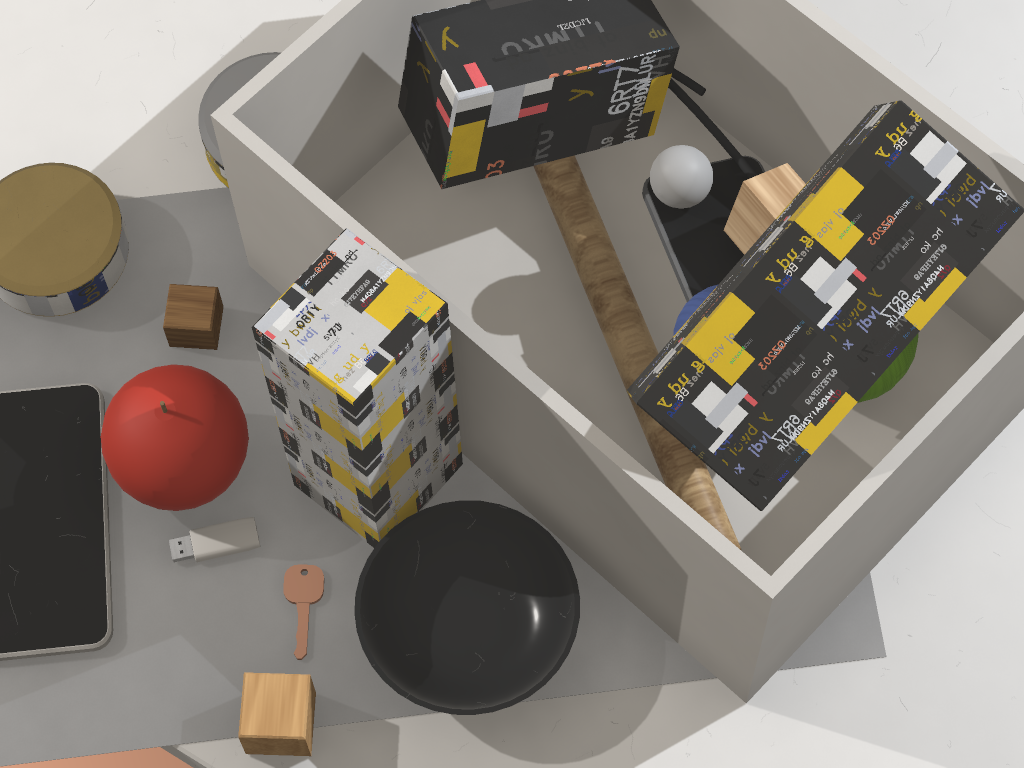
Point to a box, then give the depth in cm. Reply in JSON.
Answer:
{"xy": [362, 387], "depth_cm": 112.9}

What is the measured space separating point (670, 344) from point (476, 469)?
190 millimetres

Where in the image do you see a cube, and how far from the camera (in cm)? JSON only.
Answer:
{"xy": [193, 316], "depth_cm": 134.3}

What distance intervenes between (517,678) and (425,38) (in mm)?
341

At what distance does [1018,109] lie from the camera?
4.660 feet

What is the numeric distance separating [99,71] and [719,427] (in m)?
0.51

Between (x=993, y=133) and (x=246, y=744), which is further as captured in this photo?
(x=993, y=133)

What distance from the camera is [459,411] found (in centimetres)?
128.1

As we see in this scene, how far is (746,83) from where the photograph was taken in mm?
1352

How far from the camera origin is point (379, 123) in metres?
1.37

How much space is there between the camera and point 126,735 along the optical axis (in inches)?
50.15

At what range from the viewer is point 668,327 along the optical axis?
136.2 cm

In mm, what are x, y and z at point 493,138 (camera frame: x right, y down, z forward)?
(-10, -131, 1288)

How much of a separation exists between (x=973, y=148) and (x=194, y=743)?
0.51m

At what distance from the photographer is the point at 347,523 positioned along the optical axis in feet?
4.30

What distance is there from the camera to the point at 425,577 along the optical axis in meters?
1.30

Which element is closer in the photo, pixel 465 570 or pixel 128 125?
pixel 465 570

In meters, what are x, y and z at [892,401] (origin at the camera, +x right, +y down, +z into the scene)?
(0.212, 0.010, 1.341)
